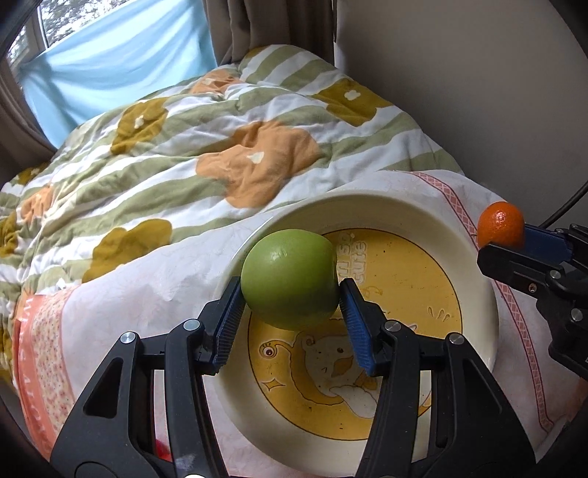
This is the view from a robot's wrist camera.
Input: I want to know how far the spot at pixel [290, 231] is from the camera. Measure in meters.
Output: 0.111 m
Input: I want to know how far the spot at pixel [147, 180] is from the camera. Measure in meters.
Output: 0.456 m
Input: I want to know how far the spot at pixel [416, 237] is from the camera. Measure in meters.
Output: 0.163 m
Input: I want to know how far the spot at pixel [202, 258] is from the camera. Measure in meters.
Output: 0.181 m
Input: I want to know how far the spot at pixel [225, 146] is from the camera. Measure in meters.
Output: 0.530 m
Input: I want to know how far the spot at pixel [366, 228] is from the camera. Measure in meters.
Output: 0.175 m
